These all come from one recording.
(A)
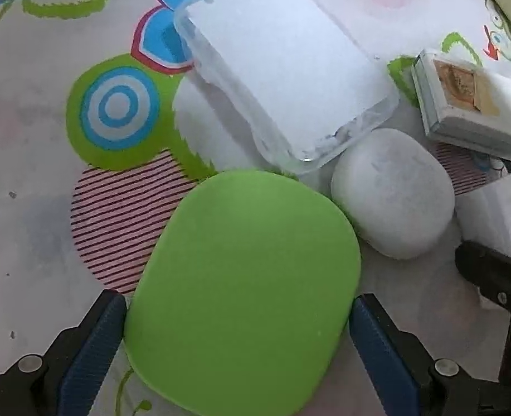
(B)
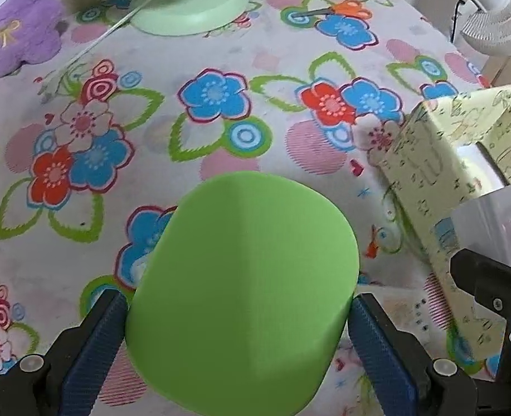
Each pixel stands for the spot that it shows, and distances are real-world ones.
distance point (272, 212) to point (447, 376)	81 millimeters
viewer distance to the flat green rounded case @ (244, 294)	112 millimeters
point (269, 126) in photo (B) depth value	338 millimeters
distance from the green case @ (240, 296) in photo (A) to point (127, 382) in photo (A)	62 millimeters
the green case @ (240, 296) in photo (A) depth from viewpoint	111 millimeters
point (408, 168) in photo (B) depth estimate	270 millimeters
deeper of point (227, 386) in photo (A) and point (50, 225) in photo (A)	point (50, 225) in photo (A)
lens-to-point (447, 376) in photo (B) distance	69 millimeters
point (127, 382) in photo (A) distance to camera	118 millimeters
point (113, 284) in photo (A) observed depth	125 millimeters
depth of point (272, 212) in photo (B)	124 millimeters
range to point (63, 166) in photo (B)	311 millimeters
